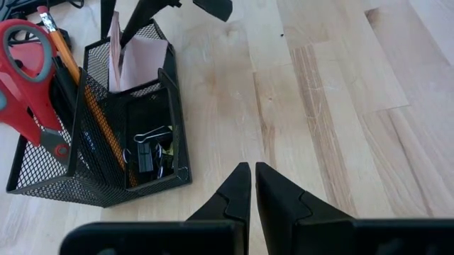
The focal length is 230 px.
[INFO] the red-handled scissors seen at (32, 80) side-to-side offset relative to the gripper (centimeters): 15.7 left
[INFO] Own-frame vertical fingertip shift toward the red-handled scissors seen at (32, 80): up
